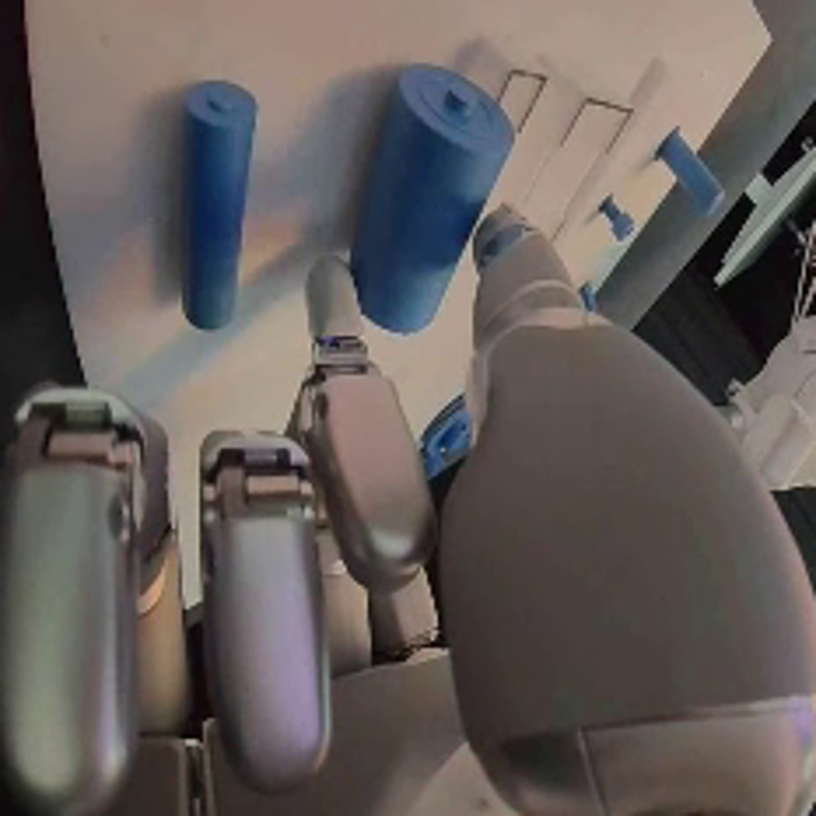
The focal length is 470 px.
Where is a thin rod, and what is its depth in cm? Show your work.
Location: (215, 197)
Opposite edges: (218, 82), (218, 327)
Apparent span = 327 - 82 = 245 px
True span ≈ 4.9 cm
Depth = focal length × true span / apparent span = 470 × 4.9 / 245 = 9.4 cm
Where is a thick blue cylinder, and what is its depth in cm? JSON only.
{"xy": [429, 190], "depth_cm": 11.2}
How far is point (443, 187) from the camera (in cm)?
11.1
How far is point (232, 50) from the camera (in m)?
0.083
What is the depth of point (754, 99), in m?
0.339
